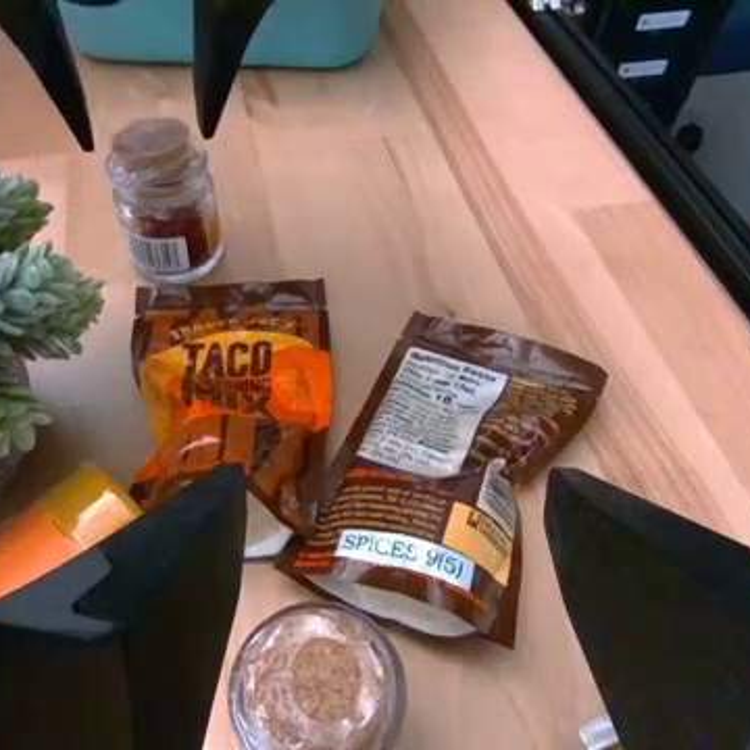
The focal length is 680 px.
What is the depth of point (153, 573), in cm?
6.9
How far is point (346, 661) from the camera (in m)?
0.14
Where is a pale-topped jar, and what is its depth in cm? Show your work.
Location: (313, 678)
Endpoints: (232, 676), (403, 676)
Size in the image = 403 - 232 = 171 px
Physical size ≈ 3.7 cm
Depth = focal length · physical size / size in the image = 680 · 3.7 / 171 = 14.7 cm
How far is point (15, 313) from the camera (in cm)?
16.0
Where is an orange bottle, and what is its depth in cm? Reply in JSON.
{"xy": [42, 544], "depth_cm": 17.4}
